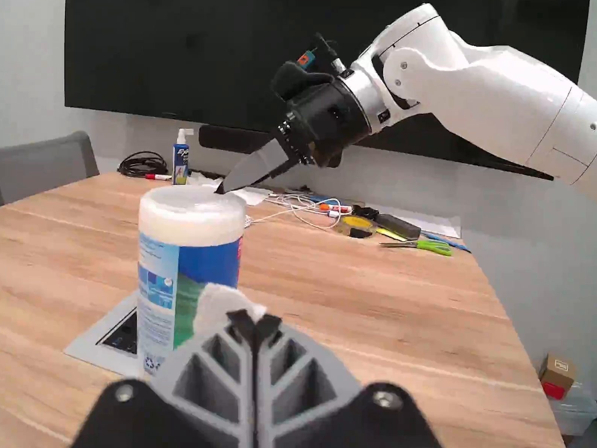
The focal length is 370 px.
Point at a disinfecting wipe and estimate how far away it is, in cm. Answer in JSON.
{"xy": [189, 228], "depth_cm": 32.4}
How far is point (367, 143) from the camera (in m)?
1.075
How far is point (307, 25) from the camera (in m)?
1.032
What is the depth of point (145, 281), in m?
0.356
